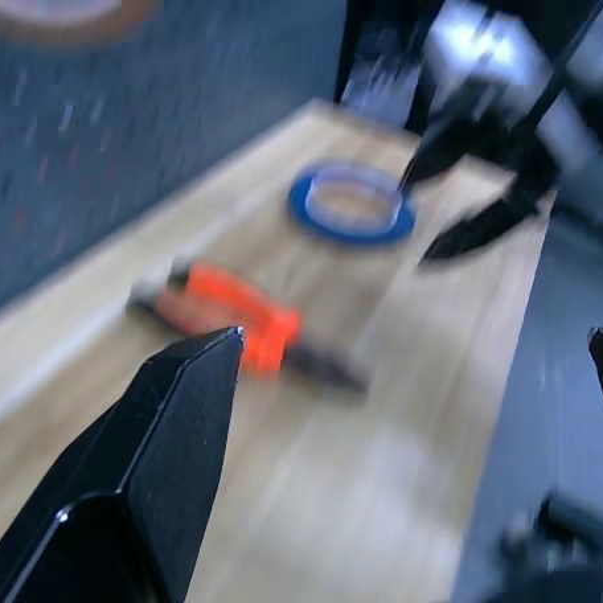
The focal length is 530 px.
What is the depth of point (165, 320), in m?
0.32
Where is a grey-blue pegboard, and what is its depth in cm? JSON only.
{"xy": [72, 139], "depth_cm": 32.0}
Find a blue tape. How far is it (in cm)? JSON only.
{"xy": [315, 217], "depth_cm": 42.8}
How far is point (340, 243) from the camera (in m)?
0.42
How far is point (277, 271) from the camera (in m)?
0.38
